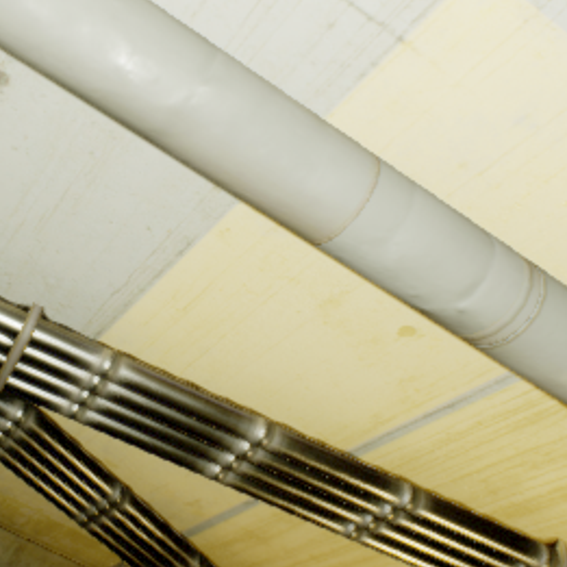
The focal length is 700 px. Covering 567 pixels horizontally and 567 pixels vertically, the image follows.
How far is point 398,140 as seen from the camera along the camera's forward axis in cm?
176

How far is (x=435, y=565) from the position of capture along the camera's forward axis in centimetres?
303

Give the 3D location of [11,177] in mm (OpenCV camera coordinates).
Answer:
(-789, -311, 1890)

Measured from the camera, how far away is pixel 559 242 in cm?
196

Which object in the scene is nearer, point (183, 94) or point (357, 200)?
point (183, 94)

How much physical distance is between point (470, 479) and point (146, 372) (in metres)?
1.28

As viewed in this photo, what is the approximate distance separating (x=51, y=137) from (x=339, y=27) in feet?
2.62

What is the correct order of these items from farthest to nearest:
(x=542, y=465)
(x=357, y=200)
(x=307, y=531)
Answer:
(x=307, y=531), (x=542, y=465), (x=357, y=200)

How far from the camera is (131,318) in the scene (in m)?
2.30

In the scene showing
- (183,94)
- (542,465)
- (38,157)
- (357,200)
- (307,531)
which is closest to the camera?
(183,94)

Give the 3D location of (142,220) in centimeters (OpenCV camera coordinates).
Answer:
(-42, -19, 198)

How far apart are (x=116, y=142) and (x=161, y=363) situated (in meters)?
0.95

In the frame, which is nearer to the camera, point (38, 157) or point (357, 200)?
point (357, 200)

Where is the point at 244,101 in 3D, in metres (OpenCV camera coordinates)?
(-0.09, -0.38, 1.44)

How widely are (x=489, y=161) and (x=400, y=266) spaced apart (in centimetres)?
36

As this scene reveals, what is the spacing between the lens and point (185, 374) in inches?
98.5

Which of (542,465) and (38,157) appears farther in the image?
(542,465)

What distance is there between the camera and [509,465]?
8.90 feet

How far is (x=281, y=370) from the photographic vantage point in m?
2.44

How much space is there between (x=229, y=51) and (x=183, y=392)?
122 centimetres

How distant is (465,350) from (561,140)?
2.51 ft

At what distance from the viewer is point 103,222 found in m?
2.00

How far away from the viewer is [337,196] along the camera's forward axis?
1559mm
